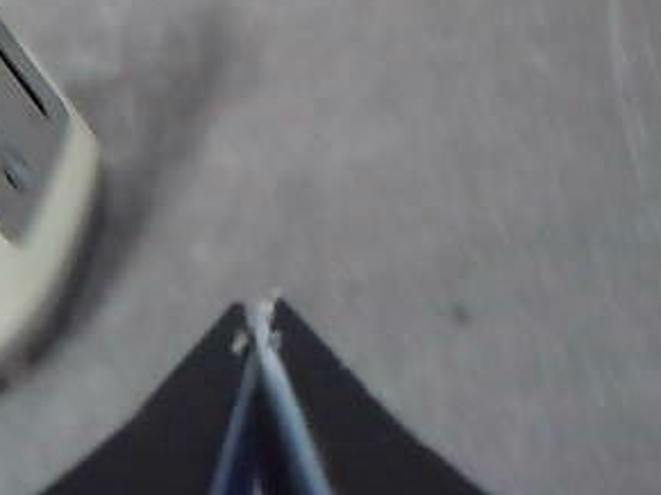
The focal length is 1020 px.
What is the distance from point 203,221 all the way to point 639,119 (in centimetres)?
17.3

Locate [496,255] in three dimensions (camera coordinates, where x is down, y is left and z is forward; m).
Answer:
(0.002, -0.053, 0.334)

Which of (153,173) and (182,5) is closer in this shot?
(153,173)

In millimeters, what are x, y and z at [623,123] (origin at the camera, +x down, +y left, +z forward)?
(-42, -98, 350)

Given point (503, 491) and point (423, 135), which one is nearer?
point (503, 491)

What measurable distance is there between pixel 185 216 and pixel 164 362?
0.257 feet

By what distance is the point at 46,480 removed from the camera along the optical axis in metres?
0.353

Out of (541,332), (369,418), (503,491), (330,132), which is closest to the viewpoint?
(369,418)

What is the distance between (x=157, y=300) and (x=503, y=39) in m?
0.173

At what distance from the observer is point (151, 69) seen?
1.763 feet

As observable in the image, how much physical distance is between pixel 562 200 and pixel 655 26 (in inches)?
3.49

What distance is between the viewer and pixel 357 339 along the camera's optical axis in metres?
0.336

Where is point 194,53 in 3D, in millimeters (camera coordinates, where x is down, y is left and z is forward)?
(-102, 72, 529)

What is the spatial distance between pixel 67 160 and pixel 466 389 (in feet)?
0.663

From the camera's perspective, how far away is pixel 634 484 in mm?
263

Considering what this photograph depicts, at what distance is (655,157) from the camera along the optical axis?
333 millimetres

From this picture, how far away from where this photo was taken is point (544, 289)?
31.7 centimetres

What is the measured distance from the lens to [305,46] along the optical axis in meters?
0.481

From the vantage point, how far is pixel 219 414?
0.100 m

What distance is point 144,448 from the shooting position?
9.3 cm

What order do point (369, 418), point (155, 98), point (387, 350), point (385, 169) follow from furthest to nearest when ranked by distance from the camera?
point (155, 98)
point (385, 169)
point (387, 350)
point (369, 418)

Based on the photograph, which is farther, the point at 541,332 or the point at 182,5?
the point at 182,5

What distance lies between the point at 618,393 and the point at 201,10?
0.359 metres
